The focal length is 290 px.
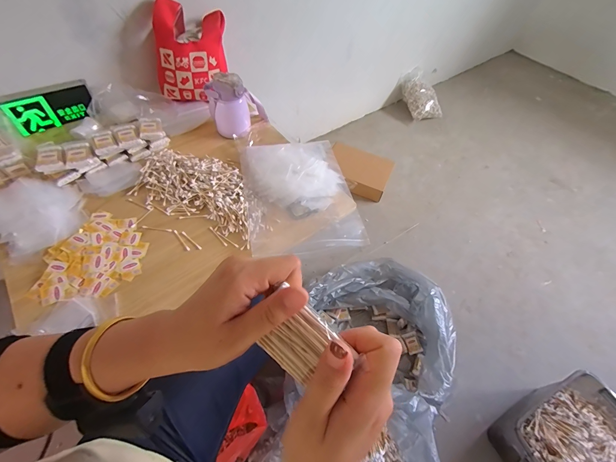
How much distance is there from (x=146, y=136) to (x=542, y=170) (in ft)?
7.056

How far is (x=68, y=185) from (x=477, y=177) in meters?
1.895

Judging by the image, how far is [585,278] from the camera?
1295 millimetres

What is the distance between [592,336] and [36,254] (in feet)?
6.049

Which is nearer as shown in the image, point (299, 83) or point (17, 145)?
point (17, 145)

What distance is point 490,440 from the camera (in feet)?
3.114

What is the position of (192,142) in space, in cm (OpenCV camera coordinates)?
(-35.7, -27.3, 89.5)

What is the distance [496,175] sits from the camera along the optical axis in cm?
173.4

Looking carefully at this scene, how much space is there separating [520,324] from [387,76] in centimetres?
151.8

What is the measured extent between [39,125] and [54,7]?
1.045ft

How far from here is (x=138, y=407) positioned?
260mm

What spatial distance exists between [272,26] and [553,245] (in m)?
1.666

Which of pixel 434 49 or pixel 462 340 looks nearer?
pixel 462 340

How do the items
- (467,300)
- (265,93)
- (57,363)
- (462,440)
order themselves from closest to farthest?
1. (57,363)
2. (462,440)
3. (467,300)
4. (265,93)

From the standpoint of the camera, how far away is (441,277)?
4.071ft

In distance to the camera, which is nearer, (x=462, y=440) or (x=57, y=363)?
(x=57, y=363)

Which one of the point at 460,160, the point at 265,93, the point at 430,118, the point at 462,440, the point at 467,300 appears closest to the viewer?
the point at 462,440

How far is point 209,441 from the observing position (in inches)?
19.05

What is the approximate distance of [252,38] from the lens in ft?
3.881

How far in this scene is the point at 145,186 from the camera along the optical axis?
0.765 m

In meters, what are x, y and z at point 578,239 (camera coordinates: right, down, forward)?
(1.368, 0.041, 1.466)

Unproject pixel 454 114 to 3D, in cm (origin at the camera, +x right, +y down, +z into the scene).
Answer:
(101.9, -81.5, 202.1)

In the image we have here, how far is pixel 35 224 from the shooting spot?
0.667 m
